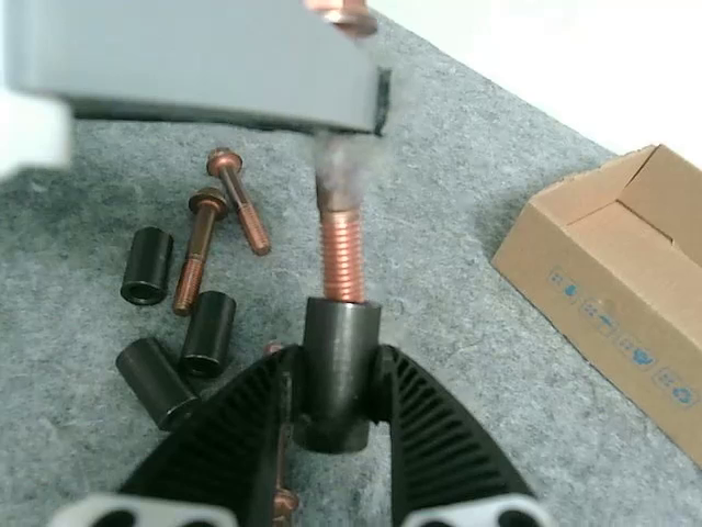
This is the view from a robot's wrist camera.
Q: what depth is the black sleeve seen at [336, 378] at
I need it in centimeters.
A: About 11.5 cm from the camera.
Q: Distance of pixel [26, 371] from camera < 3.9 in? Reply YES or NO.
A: NO.
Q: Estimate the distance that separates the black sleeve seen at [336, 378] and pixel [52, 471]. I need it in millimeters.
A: Around 121 mm.
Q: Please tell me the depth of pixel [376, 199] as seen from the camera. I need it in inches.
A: Pixel [376, 199] sits about 12.2 in away.
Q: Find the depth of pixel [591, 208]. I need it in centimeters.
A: Roughly 34.6 cm from the viewpoint.
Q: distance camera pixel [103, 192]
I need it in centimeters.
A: That's 25.8 cm.
